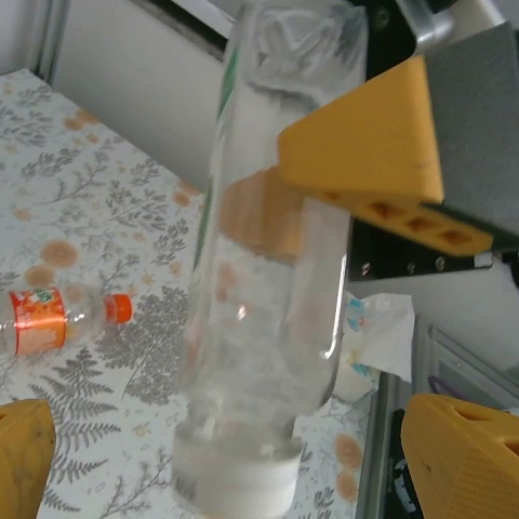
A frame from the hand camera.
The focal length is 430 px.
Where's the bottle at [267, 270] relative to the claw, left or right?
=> right
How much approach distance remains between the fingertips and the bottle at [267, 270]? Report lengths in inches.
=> 1.6
